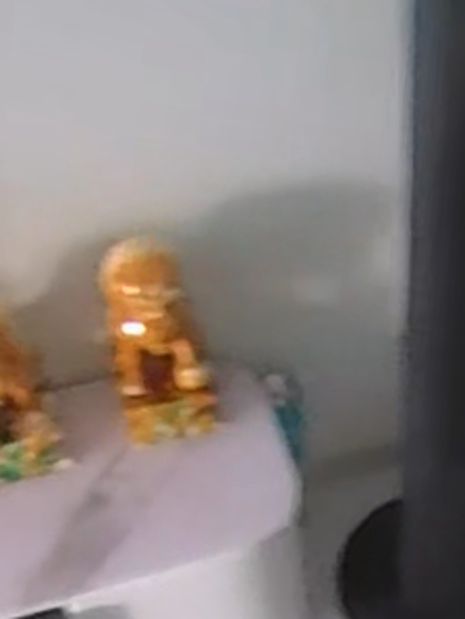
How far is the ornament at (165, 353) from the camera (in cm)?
142.2
